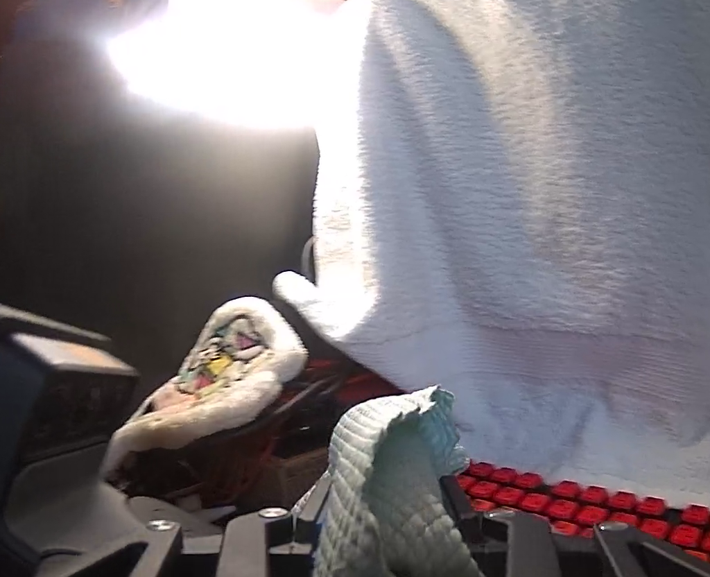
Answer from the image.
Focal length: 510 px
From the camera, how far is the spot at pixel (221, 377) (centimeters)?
35.7
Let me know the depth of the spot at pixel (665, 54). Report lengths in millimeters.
234
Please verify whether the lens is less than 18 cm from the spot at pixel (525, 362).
no
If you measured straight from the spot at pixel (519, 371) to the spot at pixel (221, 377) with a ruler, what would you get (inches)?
8.4
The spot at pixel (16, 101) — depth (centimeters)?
34.6
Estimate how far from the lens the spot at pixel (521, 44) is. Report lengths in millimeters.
288
